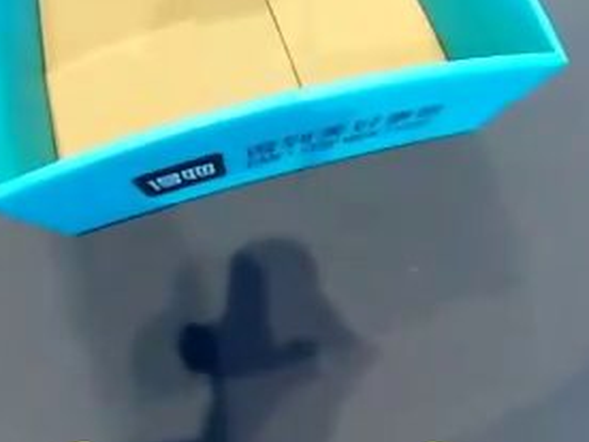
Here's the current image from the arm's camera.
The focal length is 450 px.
Work out how far the spot at (30, 238) is from the camera's viewpoint. In m, please. Answer in JSON.
=> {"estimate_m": 0.332}
What distance separates the spot at (105, 101) from the camera? In m, please. Answer in JSON.
=> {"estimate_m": 0.352}
Quick one: depth of the spot at (107, 238)? In m, please. Answer in JSON.
=> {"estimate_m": 0.339}
Estimate, in the real 3D scene, the distance from the spot at (107, 238) to the spot at (472, 22). In m, please. Answer in JSON.
=> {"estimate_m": 0.346}
Work out how far the spot at (363, 129) is from the camera's viewpoint. In m, please. Answer in JSON.
=> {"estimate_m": 0.299}
the depth at the spot at (472, 22)? In m, please. Answer in JSON.
=> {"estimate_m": 0.328}
What is the depth value of the spot at (62, 154)? In m, please. Answer in JSON.
=> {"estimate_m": 0.341}
